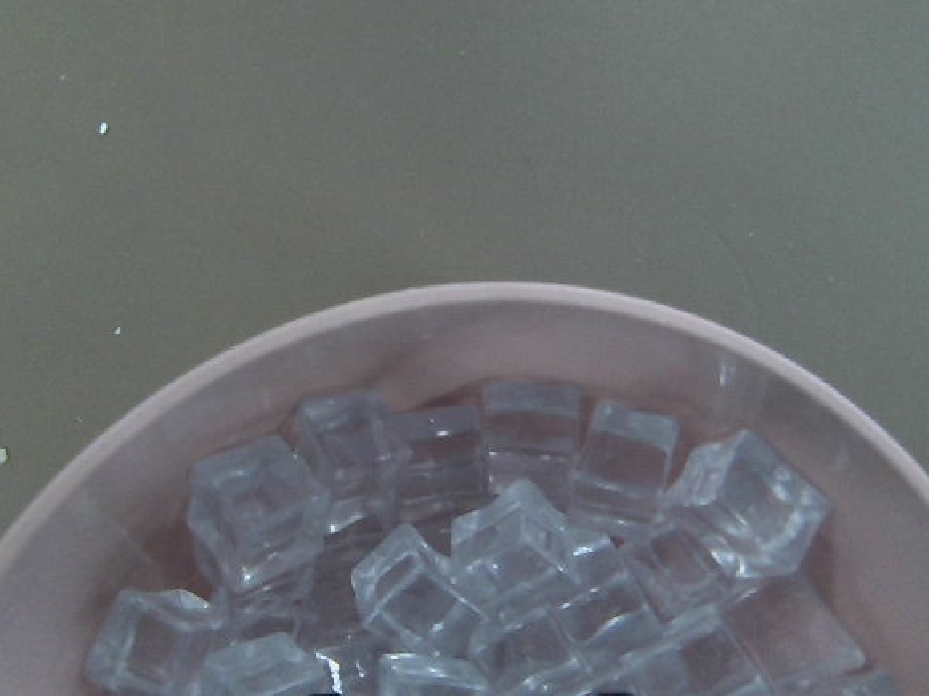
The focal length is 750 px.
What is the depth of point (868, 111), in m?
0.246
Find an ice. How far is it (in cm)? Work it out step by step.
Pixel: (417, 683)
Endpoints: (381, 683), (486, 683)
Apparent size = 486 - 381 = 105 px
True size ≈ 2.4 cm
Distance from the camera = focal length × true size / apparent size = 750 × 2.4 / 105 = 17.1 cm
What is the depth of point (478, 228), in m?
0.229
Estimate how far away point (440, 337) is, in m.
0.149
